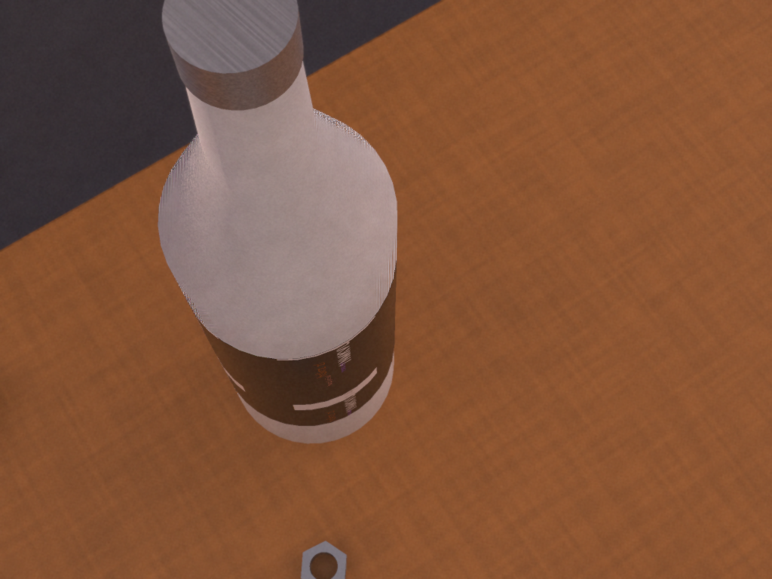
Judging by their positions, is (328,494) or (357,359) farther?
(328,494)

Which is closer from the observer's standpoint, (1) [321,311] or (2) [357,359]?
(1) [321,311]

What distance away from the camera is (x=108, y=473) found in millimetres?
516

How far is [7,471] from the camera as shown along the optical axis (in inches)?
20.31

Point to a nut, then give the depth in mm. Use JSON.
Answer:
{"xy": [320, 551], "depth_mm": 494}

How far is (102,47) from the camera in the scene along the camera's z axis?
93.6 centimetres

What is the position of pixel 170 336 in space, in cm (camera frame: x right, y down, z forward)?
(-10.3, 2.3, 53.6)

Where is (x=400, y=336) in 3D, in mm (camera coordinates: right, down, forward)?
(7, 23, 536)

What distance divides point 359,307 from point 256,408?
134 millimetres

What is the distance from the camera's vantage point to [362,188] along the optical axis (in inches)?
13.06

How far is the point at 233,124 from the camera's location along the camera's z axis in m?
0.266

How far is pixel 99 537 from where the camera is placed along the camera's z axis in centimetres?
50.6

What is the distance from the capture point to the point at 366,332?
0.388 m

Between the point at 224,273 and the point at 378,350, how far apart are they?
0.114 meters

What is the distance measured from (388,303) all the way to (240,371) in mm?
63

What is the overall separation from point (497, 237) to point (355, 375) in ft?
0.502

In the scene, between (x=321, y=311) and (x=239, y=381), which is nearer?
(x=321, y=311)

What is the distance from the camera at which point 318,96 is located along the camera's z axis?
22.74 inches
